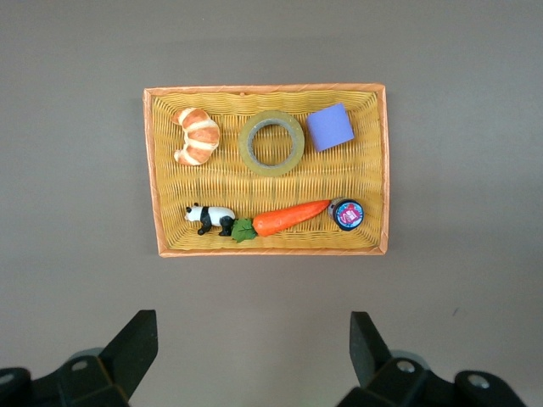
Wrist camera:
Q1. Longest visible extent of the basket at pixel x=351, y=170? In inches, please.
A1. 15.6 in.

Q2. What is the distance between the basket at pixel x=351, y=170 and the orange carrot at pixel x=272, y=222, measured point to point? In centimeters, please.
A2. The distance is about 17.4 cm.

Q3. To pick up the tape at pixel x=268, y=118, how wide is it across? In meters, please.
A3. 0.110 m, roughly.

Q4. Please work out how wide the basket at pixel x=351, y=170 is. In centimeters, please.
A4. Close to 27.9 cm.

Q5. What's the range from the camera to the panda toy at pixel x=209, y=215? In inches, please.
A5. I'd estimate 23.3 in.

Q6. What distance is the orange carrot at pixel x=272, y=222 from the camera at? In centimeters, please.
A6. Somewhere near 58.7 cm.

